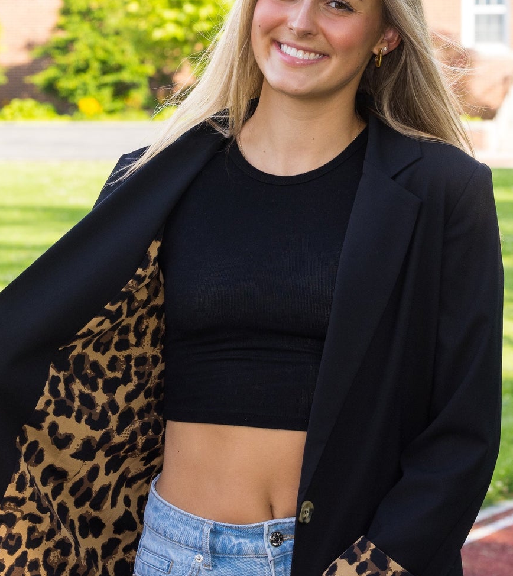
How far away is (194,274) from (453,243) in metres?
0.52

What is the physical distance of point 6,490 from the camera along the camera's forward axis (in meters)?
2.77

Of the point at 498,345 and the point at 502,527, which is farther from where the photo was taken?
the point at 502,527

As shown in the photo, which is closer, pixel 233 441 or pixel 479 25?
pixel 233 441

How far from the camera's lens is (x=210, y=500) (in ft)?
8.80

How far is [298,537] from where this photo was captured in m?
2.53

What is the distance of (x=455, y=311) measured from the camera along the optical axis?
8.35 ft

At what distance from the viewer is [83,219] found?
2.77 m

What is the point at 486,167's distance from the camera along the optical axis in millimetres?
2739

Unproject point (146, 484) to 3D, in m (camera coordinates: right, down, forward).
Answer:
(-0.25, 0.44, 3.02)

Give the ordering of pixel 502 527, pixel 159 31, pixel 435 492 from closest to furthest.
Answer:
pixel 435 492 < pixel 502 527 < pixel 159 31

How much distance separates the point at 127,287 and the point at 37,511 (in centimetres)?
51

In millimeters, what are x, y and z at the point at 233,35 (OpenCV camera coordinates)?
(-52, -559, 2984)

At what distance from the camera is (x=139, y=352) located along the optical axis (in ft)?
9.46

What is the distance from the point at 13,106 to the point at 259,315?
38.6 meters

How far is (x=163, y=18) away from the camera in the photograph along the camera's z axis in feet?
117

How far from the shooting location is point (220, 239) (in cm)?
272

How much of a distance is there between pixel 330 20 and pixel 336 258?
19.4 inches

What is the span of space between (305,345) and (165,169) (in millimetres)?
510

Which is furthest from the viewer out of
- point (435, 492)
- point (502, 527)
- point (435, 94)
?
point (502, 527)

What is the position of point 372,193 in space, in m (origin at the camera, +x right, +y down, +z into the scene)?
(0.23, -0.18, 2.63)

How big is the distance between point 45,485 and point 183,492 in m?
0.32

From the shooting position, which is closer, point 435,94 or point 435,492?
point 435,492
